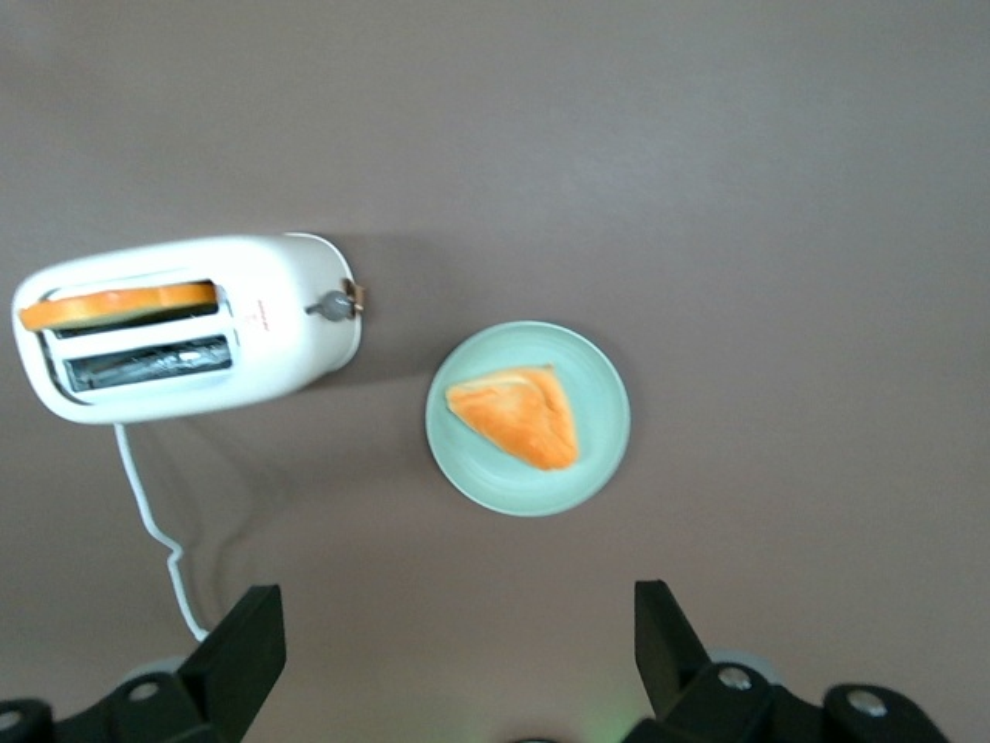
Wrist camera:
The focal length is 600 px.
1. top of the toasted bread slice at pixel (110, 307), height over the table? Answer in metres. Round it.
0.22
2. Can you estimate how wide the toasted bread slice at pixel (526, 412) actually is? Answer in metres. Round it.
0.10
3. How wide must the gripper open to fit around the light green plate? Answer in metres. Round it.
0.20
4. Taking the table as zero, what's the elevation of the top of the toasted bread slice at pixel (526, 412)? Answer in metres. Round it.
0.05
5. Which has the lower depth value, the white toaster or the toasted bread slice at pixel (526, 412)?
white toaster
